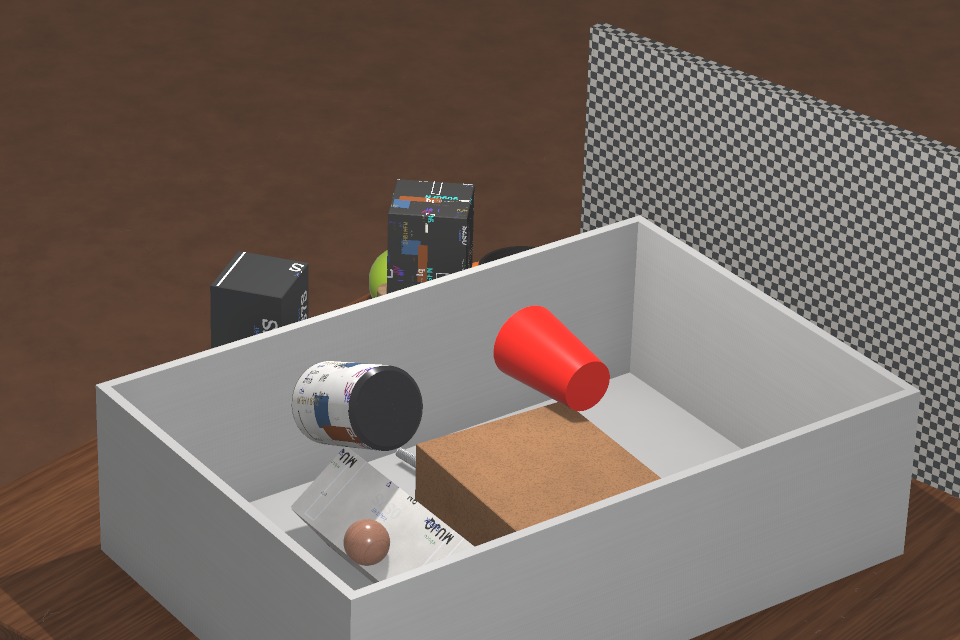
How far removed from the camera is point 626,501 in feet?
9.02

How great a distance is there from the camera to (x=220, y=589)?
2.79 meters

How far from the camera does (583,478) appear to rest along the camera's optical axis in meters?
2.91

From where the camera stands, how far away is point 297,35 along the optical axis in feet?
18.46

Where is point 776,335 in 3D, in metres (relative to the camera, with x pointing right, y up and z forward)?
(0.272, -0.014, 3.052)

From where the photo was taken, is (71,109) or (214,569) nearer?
(214,569)

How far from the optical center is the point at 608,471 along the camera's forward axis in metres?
2.92

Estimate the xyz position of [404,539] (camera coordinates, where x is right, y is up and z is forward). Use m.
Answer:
(-0.064, -0.187, 2.839)

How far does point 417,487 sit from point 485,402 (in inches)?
8.35

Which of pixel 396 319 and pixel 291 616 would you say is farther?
pixel 396 319

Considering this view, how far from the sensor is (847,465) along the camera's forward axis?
2899 millimetres

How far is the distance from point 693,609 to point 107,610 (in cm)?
50.7

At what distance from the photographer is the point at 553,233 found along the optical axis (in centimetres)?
501.6

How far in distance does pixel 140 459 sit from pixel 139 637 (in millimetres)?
153

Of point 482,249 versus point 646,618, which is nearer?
point 646,618

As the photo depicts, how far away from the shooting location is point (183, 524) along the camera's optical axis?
9.238 feet

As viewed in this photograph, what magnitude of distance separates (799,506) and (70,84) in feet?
9.09
